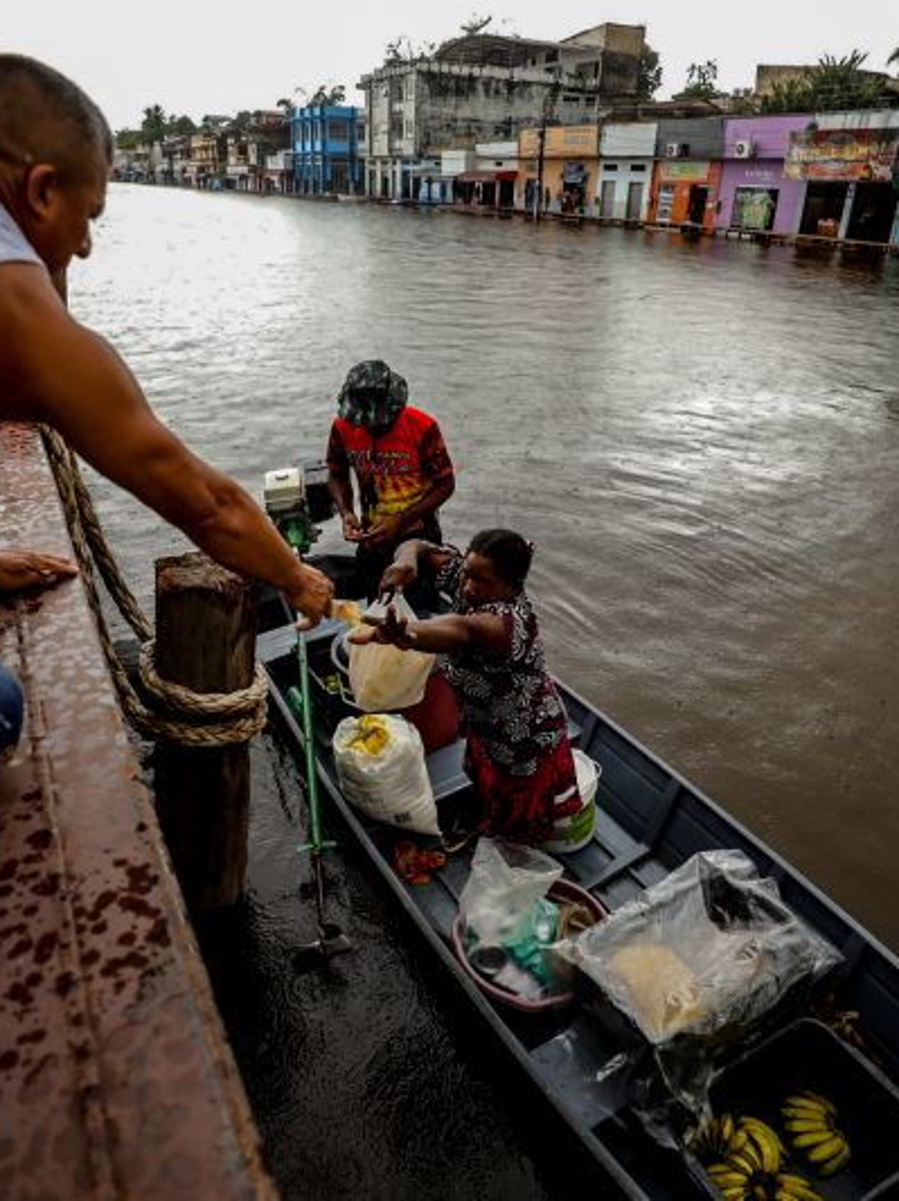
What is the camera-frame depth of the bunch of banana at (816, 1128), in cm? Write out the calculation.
Edge pixels: (799, 1090), (832, 1175)
Physical span across the view ≈ 32.5 cm
Span in the image = √((832 − 799)² + (1175 − 1090)²) = 91 px
Focal length ≈ 810 px
Distance = focal length × physical span / span in the image = 810 × 32.5 / 91 = 289.3 cm
